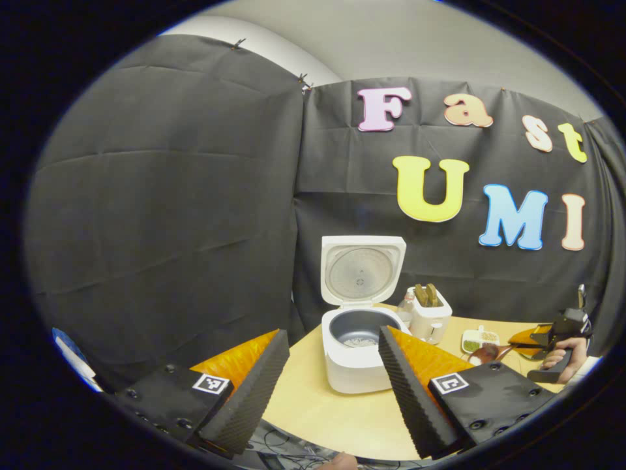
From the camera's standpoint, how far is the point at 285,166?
1.121m

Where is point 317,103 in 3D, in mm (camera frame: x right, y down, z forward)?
(4, -1017, 1157)

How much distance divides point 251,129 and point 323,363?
117.9 centimetres

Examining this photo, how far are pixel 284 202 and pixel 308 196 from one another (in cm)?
14.7

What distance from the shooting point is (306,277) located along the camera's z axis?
1217mm

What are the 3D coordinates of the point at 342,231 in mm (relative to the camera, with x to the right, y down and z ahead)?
(155, -22, 1105)

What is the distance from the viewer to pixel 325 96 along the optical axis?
44.48 inches

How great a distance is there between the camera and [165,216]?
615mm

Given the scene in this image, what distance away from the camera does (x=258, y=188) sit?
3.219ft

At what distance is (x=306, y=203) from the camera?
118.9 centimetres

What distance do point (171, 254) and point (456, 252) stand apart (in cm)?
122.0

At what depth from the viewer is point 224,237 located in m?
0.843

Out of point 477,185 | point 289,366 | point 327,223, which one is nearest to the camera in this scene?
point 289,366

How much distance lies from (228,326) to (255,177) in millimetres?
814

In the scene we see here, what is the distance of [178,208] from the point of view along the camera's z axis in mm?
658

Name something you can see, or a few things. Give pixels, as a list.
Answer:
- desk [333, 418]

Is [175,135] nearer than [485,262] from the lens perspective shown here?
Yes

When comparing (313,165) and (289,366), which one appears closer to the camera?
(289,366)
